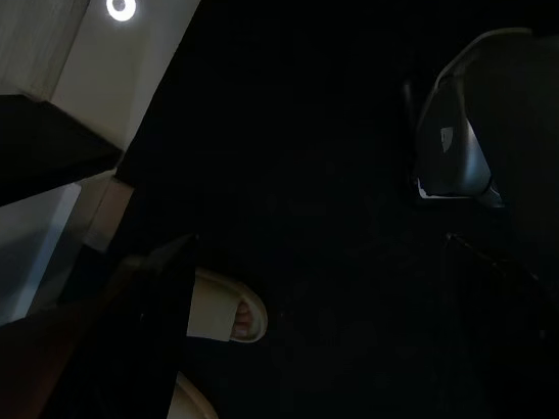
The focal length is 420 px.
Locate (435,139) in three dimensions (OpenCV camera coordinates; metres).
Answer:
(0.138, -0.062, 0.361)

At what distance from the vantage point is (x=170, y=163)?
60.7 cm

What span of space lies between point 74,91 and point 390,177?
46.1 centimetres

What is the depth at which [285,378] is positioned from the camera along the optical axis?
2.130 ft

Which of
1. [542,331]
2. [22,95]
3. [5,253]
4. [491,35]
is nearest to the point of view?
[542,331]

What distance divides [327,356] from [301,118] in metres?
0.36

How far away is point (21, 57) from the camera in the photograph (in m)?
0.58

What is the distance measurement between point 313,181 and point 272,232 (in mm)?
95

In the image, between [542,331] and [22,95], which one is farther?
[22,95]

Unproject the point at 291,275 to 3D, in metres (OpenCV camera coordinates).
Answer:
(0.018, 0.096, 0.614)

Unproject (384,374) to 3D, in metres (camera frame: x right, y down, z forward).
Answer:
(0.160, 0.250, 0.631)

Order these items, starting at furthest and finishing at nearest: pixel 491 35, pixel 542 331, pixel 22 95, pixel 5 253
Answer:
pixel 22 95 → pixel 5 253 → pixel 491 35 → pixel 542 331

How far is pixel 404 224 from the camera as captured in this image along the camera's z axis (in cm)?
57.7

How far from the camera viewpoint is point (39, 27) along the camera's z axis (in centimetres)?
57.0

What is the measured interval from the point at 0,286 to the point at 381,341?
51.5 cm

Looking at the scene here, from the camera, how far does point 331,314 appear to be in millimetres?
619

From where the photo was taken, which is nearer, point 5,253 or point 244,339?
point 5,253

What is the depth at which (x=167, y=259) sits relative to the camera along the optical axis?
8.8 cm

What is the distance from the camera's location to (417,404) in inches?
25.00

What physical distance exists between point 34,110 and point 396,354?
0.62 meters

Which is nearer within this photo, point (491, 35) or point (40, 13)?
point (491, 35)

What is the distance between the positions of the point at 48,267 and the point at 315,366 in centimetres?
41.2

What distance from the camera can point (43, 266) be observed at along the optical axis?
58.8cm
